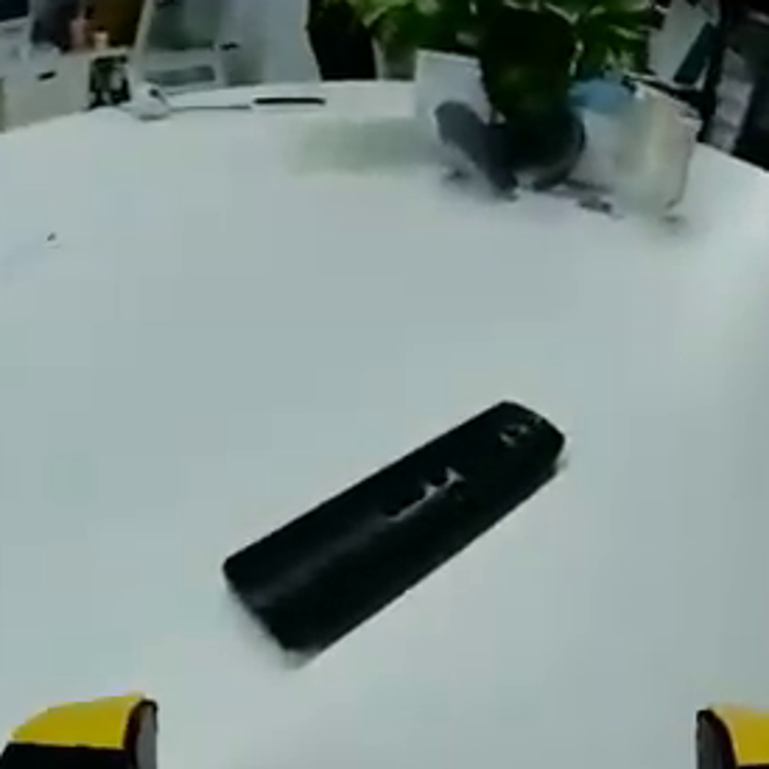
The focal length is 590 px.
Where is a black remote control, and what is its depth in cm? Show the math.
Pixel: (395, 524)
Edges: (373, 472), (431, 571)
Apparent size = sqrt((431 - 373)^2 + (571 - 472)^2) = 115 px
True size ≈ 4.4 cm
Distance = focal length * true size / apparent size = 590 * 4.4 / 115 = 22.6 cm
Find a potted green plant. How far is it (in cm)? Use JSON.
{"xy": [524, 26], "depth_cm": 53.4}
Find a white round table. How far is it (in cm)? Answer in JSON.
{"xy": [15, 423], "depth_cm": 22.4}
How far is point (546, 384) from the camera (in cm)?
31.3
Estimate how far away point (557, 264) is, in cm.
44.7
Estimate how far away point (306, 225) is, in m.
0.435
